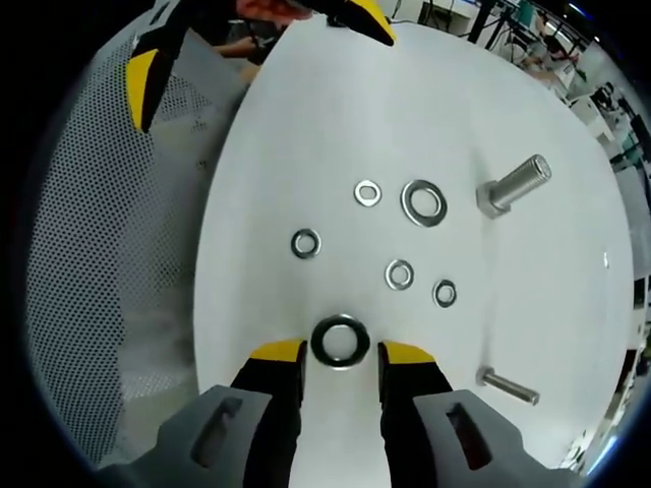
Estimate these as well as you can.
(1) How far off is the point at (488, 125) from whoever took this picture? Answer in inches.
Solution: Approximately 6.4in.
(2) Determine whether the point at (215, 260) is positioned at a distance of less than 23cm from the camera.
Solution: yes
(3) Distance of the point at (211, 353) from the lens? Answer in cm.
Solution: The depth is 12.4cm.
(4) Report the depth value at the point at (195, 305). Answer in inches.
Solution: 5.1in, roughly.
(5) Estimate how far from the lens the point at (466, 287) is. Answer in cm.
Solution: Close to 13.1cm.
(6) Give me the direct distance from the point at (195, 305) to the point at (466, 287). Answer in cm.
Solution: They're about 19.5cm apart.
